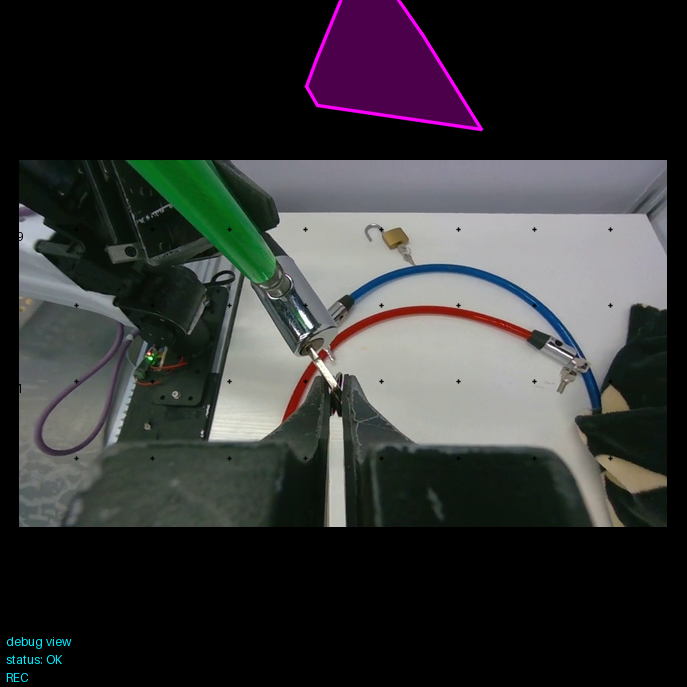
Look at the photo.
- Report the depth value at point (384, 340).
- 490 millimetres
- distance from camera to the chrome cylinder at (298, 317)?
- 127 millimetres
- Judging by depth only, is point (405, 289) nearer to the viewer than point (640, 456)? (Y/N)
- N
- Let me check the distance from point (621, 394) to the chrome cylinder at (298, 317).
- 438 millimetres
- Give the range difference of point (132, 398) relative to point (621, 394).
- 73 millimetres
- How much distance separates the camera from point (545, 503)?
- 31 millimetres
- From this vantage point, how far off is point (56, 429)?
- 445 millimetres
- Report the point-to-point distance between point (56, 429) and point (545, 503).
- 590 millimetres
